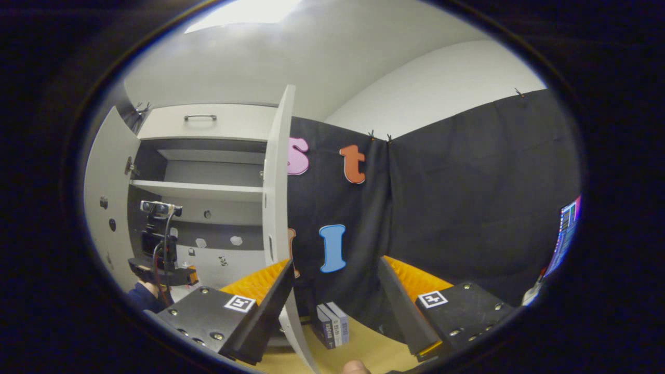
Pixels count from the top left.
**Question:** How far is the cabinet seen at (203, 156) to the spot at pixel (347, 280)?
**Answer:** From the cabinet seen at (203, 156) to the spot at pixel (347, 280) it is 938 mm.

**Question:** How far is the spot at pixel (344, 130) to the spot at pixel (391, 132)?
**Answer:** From the spot at pixel (344, 130) to the spot at pixel (391, 132) it is 429 mm.

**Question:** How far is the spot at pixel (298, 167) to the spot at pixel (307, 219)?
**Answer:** From the spot at pixel (298, 167) to the spot at pixel (307, 219) it is 297 mm.

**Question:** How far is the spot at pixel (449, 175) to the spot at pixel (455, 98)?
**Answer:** From the spot at pixel (449, 175) to the spot at pixel (455, 98) it is 694 mm.

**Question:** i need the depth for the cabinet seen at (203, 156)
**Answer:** Relative to the camera, the cabinet seen at (203, 156) sits at a depth of 482 mm.

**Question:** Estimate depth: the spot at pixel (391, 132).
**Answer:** The camera sees the spot at pixel (391, 132) at a depth of 1197 mm.

